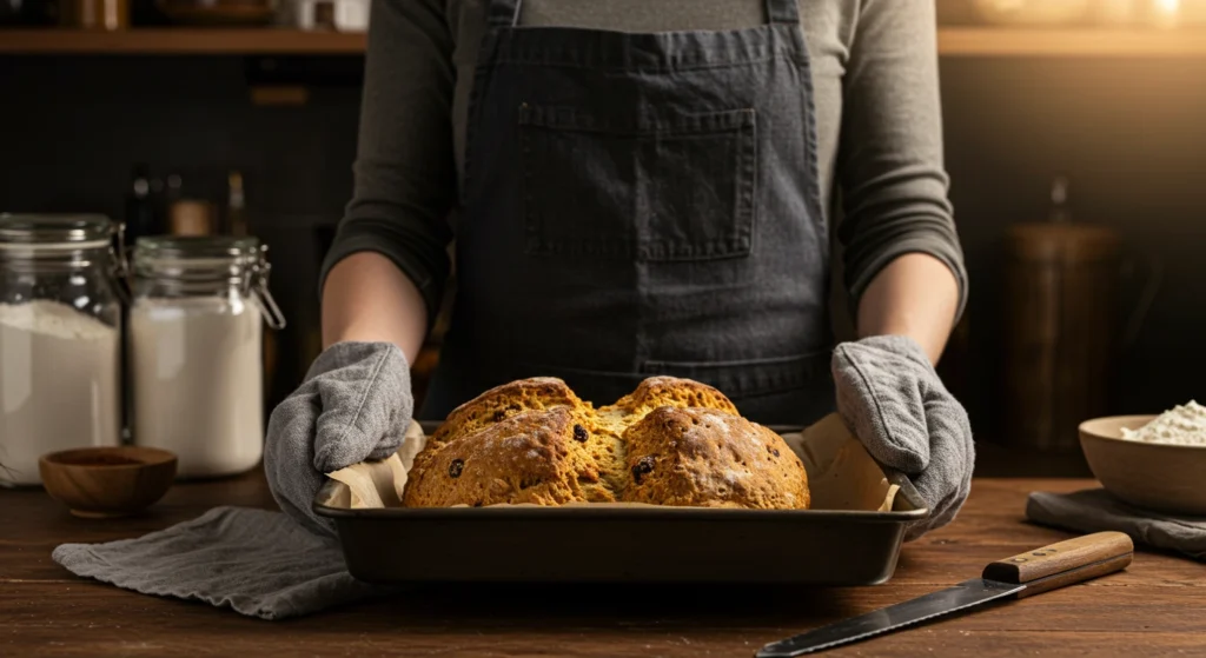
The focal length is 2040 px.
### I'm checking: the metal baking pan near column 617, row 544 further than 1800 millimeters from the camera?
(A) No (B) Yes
A

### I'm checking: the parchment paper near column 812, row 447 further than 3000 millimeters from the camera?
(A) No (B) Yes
A

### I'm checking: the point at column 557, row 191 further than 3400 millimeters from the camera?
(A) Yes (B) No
B

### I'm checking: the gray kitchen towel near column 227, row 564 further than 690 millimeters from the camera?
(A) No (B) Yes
B

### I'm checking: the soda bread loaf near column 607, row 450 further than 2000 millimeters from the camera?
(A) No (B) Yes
A

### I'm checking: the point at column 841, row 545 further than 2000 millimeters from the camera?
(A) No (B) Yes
A

